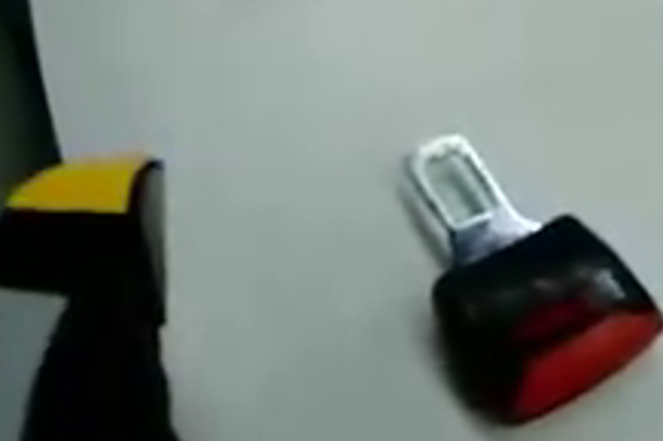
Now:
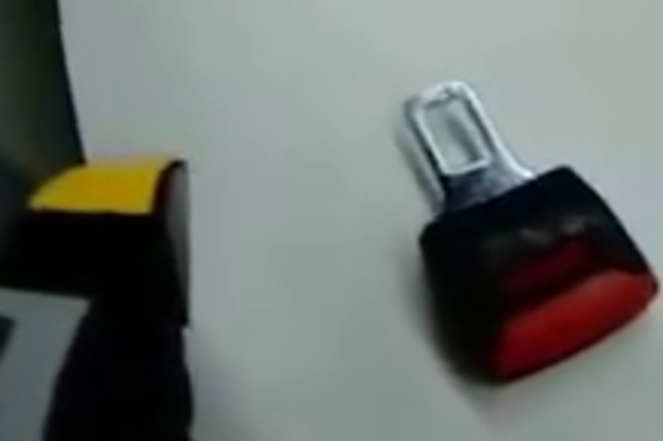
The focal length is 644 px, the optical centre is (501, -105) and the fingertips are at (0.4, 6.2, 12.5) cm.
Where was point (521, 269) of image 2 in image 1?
[536, 317]
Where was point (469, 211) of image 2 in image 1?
[478, 264]
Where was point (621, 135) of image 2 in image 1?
[612, 180]
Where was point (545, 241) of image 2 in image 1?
[558, 289]
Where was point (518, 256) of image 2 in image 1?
[532, 305]
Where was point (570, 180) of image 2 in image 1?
[574, 228]
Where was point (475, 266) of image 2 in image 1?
[490, 316]
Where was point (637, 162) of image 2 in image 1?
[630, 206]
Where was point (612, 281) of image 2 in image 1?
[622, 322]
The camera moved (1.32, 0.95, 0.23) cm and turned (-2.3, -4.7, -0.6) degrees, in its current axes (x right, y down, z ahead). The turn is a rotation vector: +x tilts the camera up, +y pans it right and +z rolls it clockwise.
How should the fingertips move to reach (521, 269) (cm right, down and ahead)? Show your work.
Same point in image 1: (536, 317)
Lens distortion: large, but it has little effect on this depth
Corrected for the turn = (536, 317) rotated by (2.3, 4.7, 0.6) degrees = (584, 285)
Disparity in x = 584 − 521 = 63 px
Pixels from centre = 584 − 501 = 83 px
Depth = (focal length × move right − pixels from centre × move ahead) ÷ disparity = (644 × 1.32 − 83 × 0.23) ÷ 63 = (850.08 − 19.09) ÷ 63 = 830.99 ÷ 63 = 13.2 cm
Right of the camera ≈ 0.5 cm
Down from the camera ≈ 8.7 cm
From the fingertips = (right, down, depth) − fingertips = (0.5, 8.7, 13.2) − (0.4, 6.2, 12.5) = (0.1, 2.5, 0.7) cm
Between the fingers? no
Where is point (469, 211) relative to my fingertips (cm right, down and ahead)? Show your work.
Same point in image 1: (478, 264)
Lens distortion: large, but it has little effect on this depth
Corrected for the turn = (478, 264) rotated by (2.3, 4.7, 0.6) degrees = (527, 230)
Disparity in x = 527 − 469 = 58 px
Pixels from centre = 527 − 501 = 26 px
Depth = (focal length × move right − pixels from centre × move ahead) ÷ disparity = (644 × 1.32 − 26 × 0.23) ÷ 58 = (850.08 − 5.98) ÷ 58 = 844.1 ÷ 58 = 14.6 cm
Right of the camera ≈ -0.8 cm
Down from the camera ≈ 7.8 cm
From the fingertips = (right, down, depth) − fingertips = (-0.8, 7.8, 14.6) − (0.4, 6.2, 12.5) = (-1.2, 1.6, 2.1) cm
Between the fingers? no
